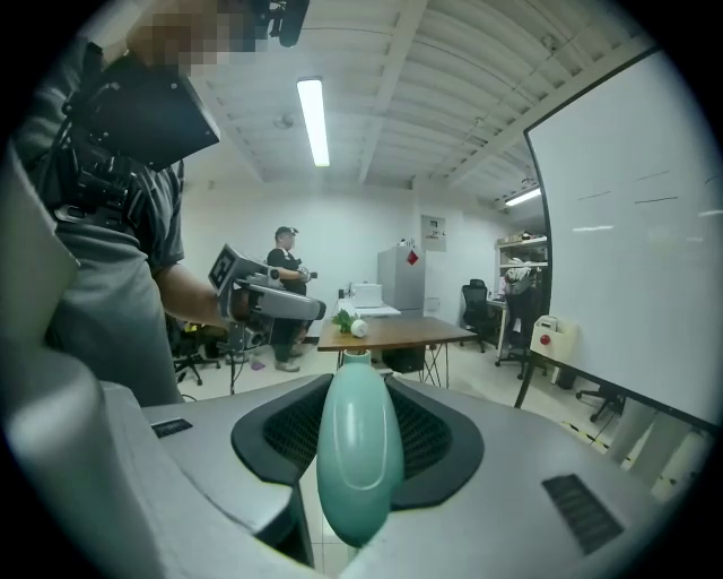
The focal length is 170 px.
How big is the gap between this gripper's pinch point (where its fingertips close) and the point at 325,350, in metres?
0.950

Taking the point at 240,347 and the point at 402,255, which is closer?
the point at 240,347

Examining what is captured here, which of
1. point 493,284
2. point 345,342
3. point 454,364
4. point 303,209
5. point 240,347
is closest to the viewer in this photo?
point 240,347

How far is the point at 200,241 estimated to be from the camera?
2.845 m

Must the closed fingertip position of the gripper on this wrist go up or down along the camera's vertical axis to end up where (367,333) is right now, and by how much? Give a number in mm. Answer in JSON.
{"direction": "down", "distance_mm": 288}

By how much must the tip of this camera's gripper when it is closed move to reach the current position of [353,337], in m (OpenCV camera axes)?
(-0.026, 0.291, 1.047)

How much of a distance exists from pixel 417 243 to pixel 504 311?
1.973 meters

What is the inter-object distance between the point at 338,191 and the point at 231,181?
2.443 metres

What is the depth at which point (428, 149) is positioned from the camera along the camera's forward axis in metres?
2.351

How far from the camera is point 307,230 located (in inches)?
122.69

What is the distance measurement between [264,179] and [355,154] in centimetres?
194.1

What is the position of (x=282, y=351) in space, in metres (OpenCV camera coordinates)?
(-1.079, 0.915, 2.276)

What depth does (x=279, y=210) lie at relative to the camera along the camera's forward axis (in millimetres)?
3049

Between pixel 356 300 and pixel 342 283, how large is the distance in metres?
1.073

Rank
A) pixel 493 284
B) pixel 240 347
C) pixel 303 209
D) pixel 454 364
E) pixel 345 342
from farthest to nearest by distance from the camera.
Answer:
pixel 493 284 > pixel 303 209 > pixel 454 364 > pixel 345 342 > pixel 240 347

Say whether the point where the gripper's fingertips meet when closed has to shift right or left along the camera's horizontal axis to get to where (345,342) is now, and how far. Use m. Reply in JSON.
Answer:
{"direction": "left", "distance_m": 0.075}

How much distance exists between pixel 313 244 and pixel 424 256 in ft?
6.584

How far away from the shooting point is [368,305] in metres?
2.217

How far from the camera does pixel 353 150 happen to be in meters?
2.529

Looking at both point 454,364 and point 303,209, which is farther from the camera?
point 303,209

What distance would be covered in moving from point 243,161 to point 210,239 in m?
1.744

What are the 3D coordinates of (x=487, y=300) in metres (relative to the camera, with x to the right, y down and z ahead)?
(2.898, 0.279, 3.293)

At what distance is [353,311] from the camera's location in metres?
2.053

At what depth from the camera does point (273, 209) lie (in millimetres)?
3035

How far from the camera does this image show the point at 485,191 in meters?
3.277

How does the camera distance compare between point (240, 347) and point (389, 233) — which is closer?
point (240, 347)

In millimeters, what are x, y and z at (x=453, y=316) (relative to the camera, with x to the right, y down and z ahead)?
(2041, 604, 3350)
